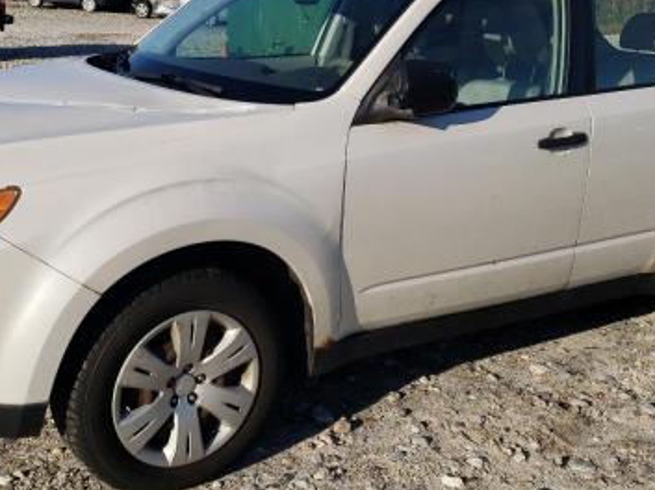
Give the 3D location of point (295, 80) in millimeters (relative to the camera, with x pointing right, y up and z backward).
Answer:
(-114, 591, -3628)

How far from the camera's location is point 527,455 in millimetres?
3762

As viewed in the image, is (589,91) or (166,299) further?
(589,91)

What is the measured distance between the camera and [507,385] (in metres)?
4.33

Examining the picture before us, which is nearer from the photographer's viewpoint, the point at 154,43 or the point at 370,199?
the point at 370,199

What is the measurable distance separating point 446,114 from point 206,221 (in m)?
1.08

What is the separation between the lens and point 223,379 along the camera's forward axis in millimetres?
3324

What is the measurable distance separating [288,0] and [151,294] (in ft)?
5.86

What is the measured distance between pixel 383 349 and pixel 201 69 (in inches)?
50.5

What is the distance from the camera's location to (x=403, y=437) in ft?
12.6

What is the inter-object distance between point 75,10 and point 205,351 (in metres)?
34.1

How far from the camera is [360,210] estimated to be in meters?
3.48

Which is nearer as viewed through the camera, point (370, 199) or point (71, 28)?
point (370, 199)

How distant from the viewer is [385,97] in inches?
139

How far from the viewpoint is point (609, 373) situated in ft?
14.8

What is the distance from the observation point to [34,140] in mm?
3009

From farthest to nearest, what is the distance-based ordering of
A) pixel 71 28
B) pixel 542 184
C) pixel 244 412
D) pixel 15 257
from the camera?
1. pixel 71 28
2. pixel 542 184
3. pixel 244 412
4. pixel 15 257

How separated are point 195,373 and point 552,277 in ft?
5.50

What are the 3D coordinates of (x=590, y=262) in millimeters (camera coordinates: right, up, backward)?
(1105, -72, -4331)

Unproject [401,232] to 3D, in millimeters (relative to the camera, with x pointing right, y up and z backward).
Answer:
(262, 44, -3610)

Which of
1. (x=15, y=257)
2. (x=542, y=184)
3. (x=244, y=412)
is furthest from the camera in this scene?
(x=542, y=184)

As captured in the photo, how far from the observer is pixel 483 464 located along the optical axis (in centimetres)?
368

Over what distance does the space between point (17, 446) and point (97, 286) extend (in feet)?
3.23
